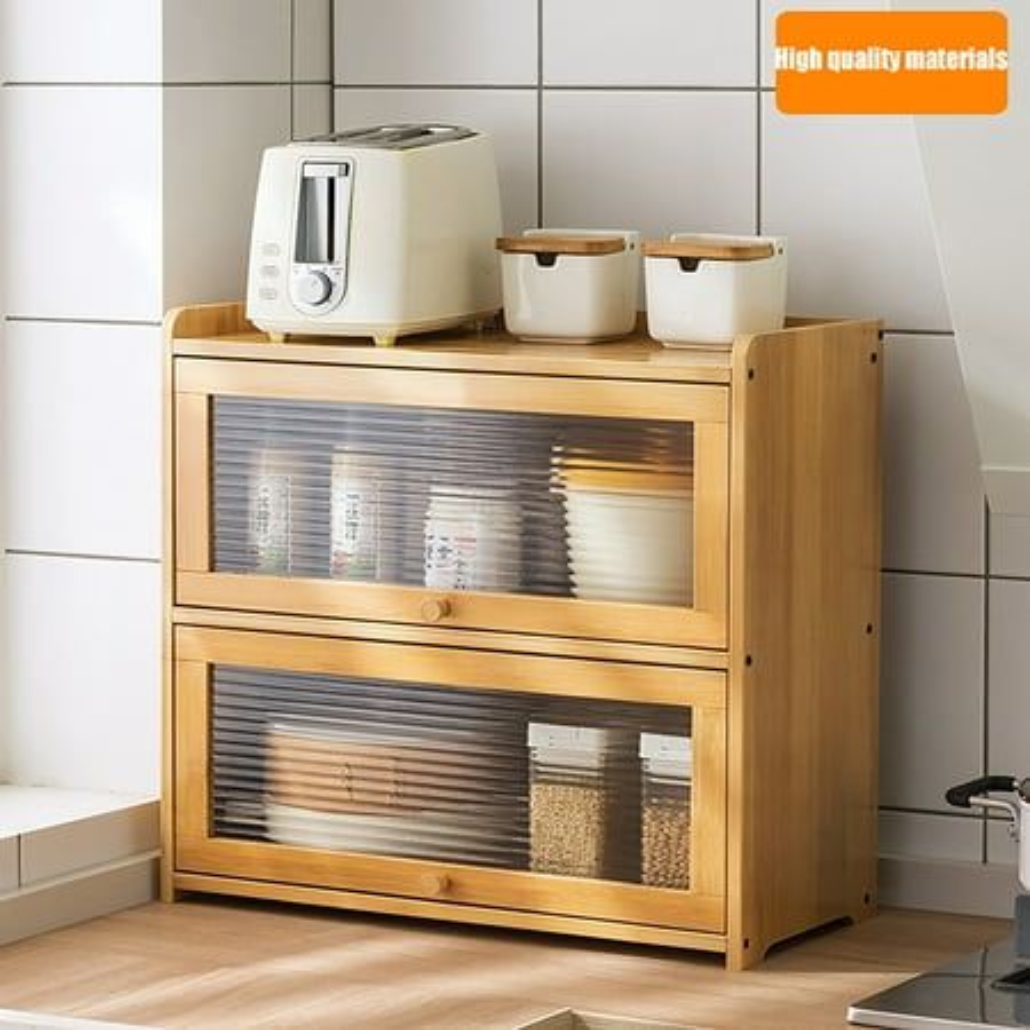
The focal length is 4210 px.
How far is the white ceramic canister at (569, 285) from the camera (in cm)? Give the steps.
Edge pixels: (501, 285), (640, 285)
Real span ≈ 14.4 cm
Span in the image = 640 - 501 = 139 px
Depth = focal length * real span / span in the image = 4210 * 14.4 / 139 = 436.1 cm
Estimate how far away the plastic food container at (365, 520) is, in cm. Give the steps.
Edge pixels: (361, 445), (359, 581)
Real span ≈ 13.9 cm
Span in the image = sqrt((361 - 359)^2 + (581 - 445)^2) = 136 px
Depth = focal length * real span / span in the image = 4210 * 13.9 / 136 = 430.3 cm
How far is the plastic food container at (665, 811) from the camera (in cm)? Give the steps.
Edge pixels: (665, 734), (665, 888)
Real span ≈ 15.2 cm
Span in the image = 888 - 734 = 154 px
Depth = focal length * real span / span in the image = 4210 * 15.2 / 154 = 415.5 cm
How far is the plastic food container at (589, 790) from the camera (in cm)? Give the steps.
Edge pixels: (582, 726), (582, 877)
Real span ≈ 15.2 cm
Span in the image = 877 - 726 = 151 px
Depth = focal length * real span / span in the image = 4210 * 15.2 / 151 = 423.8 cm
